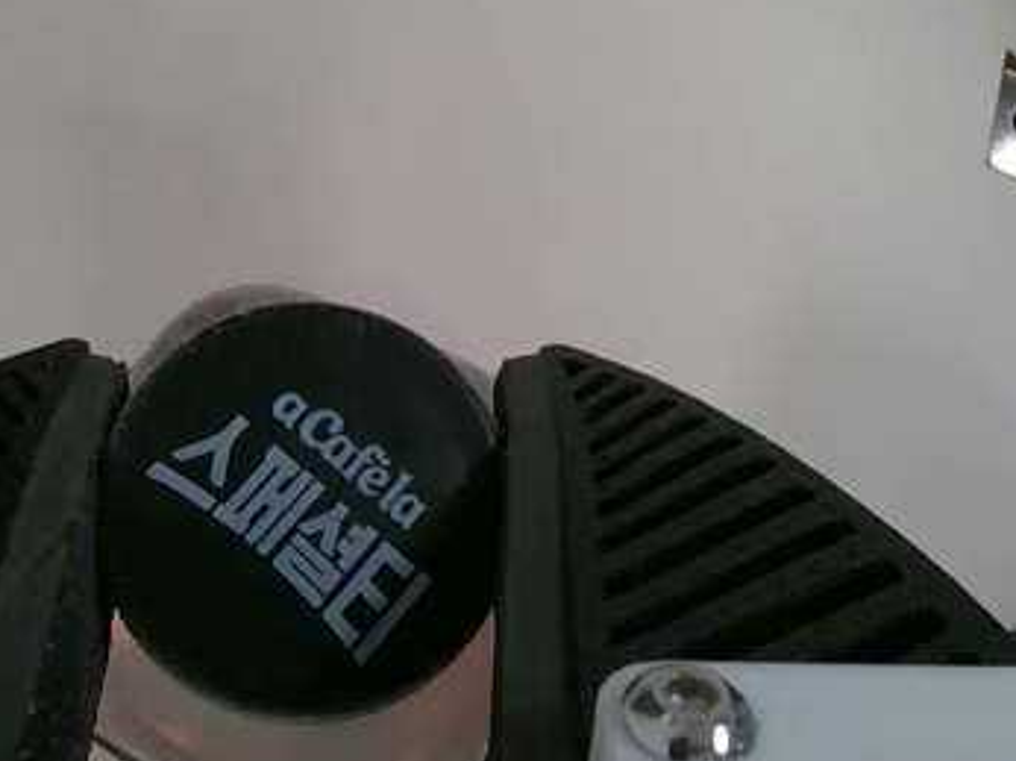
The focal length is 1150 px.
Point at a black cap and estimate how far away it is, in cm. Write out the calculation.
Pixel: (303, 480)
Endpoints: (299, 304), (299, 715)
Size in the image = 715 − 304 = 411 px
Actual size ≈ 3.8 cm
Depth = focal length × actual size ÷ size in the image = 1150 × 3.8 ÷ 411 = 10.6 cm
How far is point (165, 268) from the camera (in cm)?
28.9
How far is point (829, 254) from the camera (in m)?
0.303
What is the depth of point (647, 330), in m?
0.293
